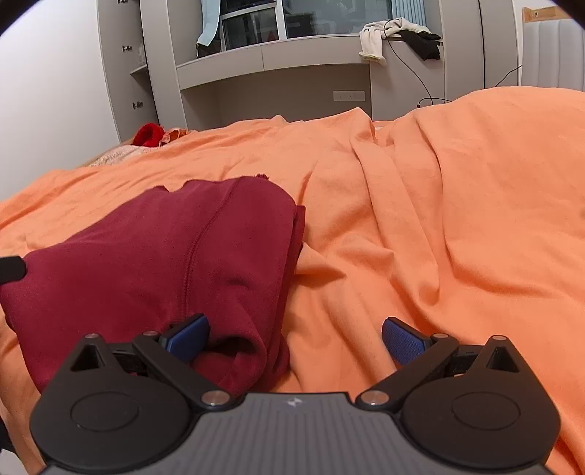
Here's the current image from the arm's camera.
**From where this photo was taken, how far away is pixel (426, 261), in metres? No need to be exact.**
0.21 m

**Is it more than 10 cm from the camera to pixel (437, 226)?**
yes

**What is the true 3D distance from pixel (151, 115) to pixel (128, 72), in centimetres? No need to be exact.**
49 cm

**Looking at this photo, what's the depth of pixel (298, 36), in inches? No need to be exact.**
72 in

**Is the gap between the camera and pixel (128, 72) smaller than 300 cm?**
yes

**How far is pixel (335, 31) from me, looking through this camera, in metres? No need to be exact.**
1.76 m

